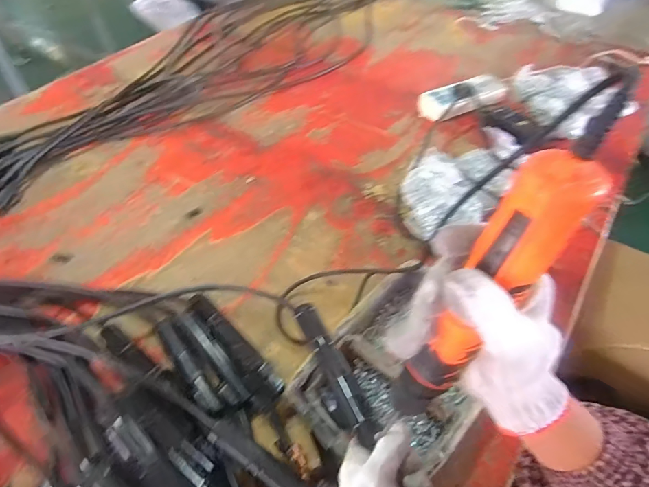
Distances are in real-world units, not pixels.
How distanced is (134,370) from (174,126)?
0.580 metres

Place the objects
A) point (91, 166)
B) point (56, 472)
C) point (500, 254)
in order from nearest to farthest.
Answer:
point (500, 254) → point (56, 472) → point (91, 166)

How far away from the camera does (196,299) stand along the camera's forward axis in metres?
0.574

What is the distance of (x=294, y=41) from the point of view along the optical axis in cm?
114.3

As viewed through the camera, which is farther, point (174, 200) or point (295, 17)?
point (295, 17)

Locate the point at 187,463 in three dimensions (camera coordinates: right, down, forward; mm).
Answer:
(-136, 219, 403)

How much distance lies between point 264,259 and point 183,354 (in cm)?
19.0

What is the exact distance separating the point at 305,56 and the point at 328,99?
187 millimetres

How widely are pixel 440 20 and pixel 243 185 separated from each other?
2.826 ft

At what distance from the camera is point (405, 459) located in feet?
1.189

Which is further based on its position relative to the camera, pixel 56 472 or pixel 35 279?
pixel 35 279

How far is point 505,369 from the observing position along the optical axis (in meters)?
0.244

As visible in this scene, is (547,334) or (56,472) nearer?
(547,334)

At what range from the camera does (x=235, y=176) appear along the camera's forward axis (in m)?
0.795

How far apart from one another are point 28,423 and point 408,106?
904 millimetres

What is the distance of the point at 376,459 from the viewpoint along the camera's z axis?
342 mm

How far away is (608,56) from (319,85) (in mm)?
733

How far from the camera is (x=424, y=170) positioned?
28.83 inches

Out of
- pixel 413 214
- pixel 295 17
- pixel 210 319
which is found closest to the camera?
pixel 210 319

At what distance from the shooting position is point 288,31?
1.177 meters

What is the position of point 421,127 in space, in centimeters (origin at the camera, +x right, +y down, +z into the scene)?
(20.3, -24.3, 87.7)

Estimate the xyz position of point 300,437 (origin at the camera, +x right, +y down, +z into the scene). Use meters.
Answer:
(-0.028, 0.226, 0.475)

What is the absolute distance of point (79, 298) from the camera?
23.66 inches
